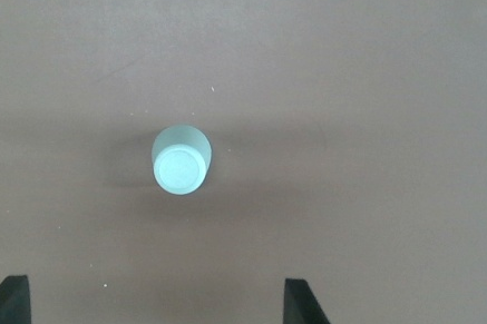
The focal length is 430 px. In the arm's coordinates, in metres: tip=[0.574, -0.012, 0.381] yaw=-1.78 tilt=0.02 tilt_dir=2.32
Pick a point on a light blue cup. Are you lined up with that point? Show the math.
Light blue cup: pixel (181, 147)
Where the gripper would land: (180, 150)
Error right in the image ≈ 0.000 m
Error up in the image ≈ 0.003 m
Image right, in the arm's axes = (cos(yaw), sin(yaw)) = (cos(-1.78), sin(-1.78)) = (-0.208, -0.978)
Image up, in the arm's axes = (-sin(yaw), cos(yaw)) = (0.978, -0.208)
Move = error right * image right + error up * image up = 0.000 * (-0.208, -0.978) + 0.003 * (0.978, -0.208) = (0.003, -0.001) m
Goal = tip + move = (0.574, -0.012) + (0.003, -0.001) = (0.577, -0.013) m
Length of the move = sqrt(0.003^2 + (-0.001)^2) = 0.003 m
Lined up (within 0.02 m)? 0.003 < 0.02, so yes
